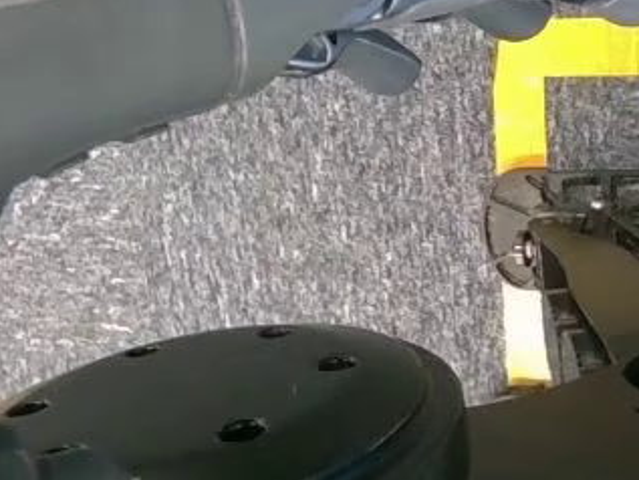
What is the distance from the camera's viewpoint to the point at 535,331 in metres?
0.539

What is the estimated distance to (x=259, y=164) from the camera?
2.010 ft

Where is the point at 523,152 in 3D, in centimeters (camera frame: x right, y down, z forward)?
(12.2, -5.3, 50.9)

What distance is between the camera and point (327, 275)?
24.06 inches

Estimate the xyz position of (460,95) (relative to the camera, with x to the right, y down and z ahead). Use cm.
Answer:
(8.6, -8.7, 52.0)

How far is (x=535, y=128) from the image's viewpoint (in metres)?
0.501

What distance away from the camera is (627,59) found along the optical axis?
0.459 m

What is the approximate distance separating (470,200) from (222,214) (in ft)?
0.619

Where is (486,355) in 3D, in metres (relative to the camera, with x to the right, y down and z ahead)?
(0.110, 0.076, 0.564)

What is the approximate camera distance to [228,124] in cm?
61.6

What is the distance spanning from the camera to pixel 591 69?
473 millimetres

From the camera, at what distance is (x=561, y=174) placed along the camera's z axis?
485 mm

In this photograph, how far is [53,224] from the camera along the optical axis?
0.730 metres
